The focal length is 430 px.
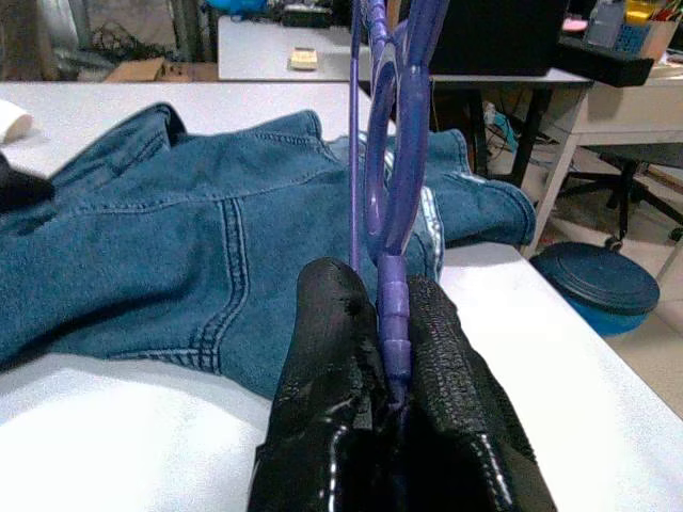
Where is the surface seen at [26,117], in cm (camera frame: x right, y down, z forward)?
(-31.6, -13.5, 43.3)

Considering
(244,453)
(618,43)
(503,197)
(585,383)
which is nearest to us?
(244,453)

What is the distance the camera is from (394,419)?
6.3 cm

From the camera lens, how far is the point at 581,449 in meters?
0.18

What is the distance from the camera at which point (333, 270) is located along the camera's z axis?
0.08m

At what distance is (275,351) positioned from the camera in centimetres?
19.0

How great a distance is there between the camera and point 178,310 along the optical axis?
0.21 m

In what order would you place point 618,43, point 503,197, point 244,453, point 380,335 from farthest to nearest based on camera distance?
point 618,43
point 503,197
point 244,453
point 380,335

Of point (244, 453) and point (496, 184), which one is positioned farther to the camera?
point (496, 184)

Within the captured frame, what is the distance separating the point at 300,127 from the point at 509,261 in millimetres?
199

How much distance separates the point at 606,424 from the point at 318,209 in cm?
18.5

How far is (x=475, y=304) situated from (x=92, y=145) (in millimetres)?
285

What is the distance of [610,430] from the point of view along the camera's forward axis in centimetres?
18.9

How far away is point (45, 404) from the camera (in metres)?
0.18

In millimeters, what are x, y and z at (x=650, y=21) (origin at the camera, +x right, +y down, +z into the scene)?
(585, -434, 817)

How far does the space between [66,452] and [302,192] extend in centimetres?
18.0

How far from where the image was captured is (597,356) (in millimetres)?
226

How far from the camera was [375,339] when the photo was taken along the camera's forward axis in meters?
0.07

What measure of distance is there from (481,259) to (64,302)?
0.24m

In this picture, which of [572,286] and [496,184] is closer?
[496,184]

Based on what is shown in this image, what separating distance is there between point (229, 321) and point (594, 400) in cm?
17.6

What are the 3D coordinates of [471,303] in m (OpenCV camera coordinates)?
(0.077, 0.031, 0.254)

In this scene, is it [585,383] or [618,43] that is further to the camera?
[618,43]
